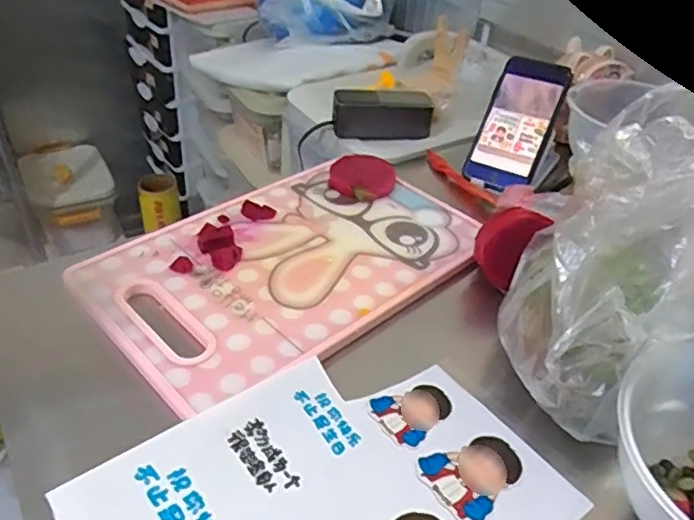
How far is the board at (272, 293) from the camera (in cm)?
57.8
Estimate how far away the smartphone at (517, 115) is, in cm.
70.3
